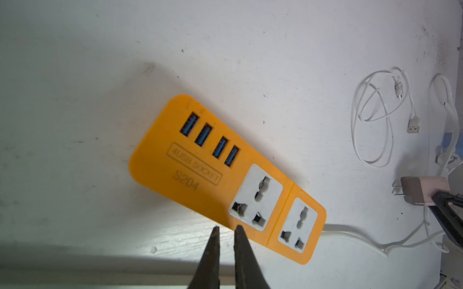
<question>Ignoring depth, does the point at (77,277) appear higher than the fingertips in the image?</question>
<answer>No.</answer>
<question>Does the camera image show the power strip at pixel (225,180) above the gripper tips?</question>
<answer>Yes.</answer>
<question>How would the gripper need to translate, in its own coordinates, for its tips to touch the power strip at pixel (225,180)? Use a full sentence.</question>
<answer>For the jaws to reach the power strip at pixel (225,180), they need to travel 3 millimeters to the left, 23 millimeters up and 18 millimeters forward.</answer>
